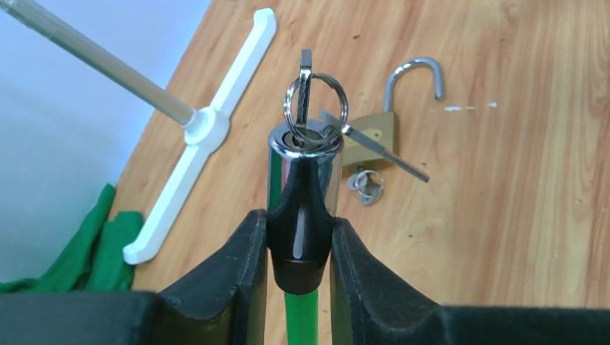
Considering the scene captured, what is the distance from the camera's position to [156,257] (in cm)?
51.6

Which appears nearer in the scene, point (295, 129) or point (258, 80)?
point (295, 129)

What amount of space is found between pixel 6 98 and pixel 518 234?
644 mm

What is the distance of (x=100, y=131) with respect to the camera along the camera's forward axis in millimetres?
679

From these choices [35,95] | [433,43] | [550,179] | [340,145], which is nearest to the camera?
[340,145]

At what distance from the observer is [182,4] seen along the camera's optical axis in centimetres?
77.0

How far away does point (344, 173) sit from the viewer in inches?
15.12

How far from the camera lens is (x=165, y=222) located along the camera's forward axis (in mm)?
521

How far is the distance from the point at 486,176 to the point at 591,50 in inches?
4.66

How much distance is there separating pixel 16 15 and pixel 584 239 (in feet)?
1.603

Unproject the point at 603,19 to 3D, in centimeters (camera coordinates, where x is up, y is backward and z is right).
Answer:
(11.3, -31.4, 22.0)

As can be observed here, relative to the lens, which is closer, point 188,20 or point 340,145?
point 340,145

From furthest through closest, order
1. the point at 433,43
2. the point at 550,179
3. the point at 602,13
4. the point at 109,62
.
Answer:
the point at 109,62 > the point at 433,43 > the point at 602,13 > the point at 550,179

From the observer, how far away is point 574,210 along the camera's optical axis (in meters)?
0.267

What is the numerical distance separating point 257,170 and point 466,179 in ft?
0.769

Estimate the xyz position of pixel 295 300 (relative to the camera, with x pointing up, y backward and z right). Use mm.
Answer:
(-45, -152, -3)

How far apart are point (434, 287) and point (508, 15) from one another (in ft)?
0.790

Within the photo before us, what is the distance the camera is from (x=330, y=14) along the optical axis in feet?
1.747

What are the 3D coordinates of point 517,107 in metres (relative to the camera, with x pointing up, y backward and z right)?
(0.049, -0.323, 0.160)

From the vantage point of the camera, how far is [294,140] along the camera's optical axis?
0.119 metres

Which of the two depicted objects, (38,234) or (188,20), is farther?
(188,20)

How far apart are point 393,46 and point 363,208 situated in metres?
0.179

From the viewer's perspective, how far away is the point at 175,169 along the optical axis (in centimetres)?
54.6
